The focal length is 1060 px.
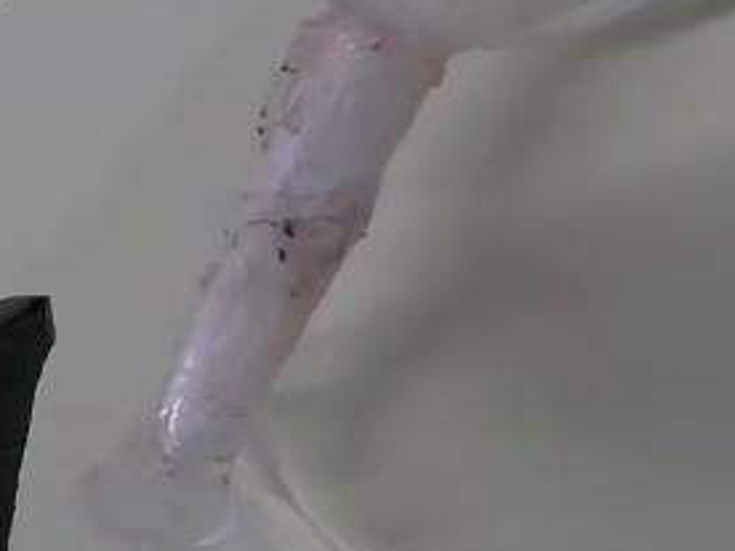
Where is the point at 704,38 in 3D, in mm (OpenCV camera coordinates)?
(44, -31, 139)

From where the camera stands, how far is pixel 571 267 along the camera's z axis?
14.7 cm

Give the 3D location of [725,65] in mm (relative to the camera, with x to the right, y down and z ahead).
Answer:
(46, -27, 137)

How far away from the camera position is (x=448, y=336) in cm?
16.0

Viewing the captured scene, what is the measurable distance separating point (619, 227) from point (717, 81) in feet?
0.074

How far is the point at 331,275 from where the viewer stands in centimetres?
14.0

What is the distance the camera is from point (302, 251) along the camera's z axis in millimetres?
136

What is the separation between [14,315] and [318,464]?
92 mm

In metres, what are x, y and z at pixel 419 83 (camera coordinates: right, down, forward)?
(0.007, -0.025, 0.135)

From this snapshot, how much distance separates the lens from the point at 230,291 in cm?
13.9

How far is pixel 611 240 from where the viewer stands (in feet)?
0.471

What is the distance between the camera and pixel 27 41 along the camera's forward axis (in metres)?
0.267

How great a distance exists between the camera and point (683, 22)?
0.141m

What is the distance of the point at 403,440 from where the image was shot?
16.5 cm
